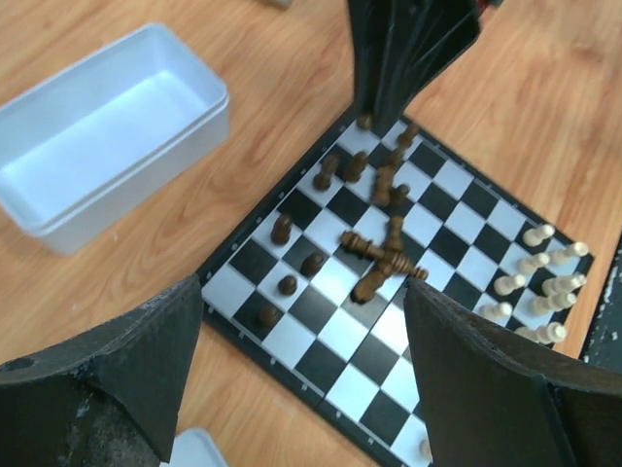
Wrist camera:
- Which lies at the greater depth: the surface at (593,315) or the surface at (88,388)?
= surface at (593,315)
- From where this photo was taken, how far away is the surface at (2,96), in centimetres? Digits only.
= 37.7
- Where along the depth axis is the surface at (5,355), counting from the camera, in centimetres? Digits only.
= 31.0
- From the surface at (5,355), how far is the surface at (593,315), in centimetres? Digits only.
= 51.8
- depth from camera for the surface at (440,316)
Answer in centimetres. Digits only.
= 11.2
- Determine the distance from the surface at (440,316) to the surface at (263,53). Answer in centimetres. Digits only.
= 40.4
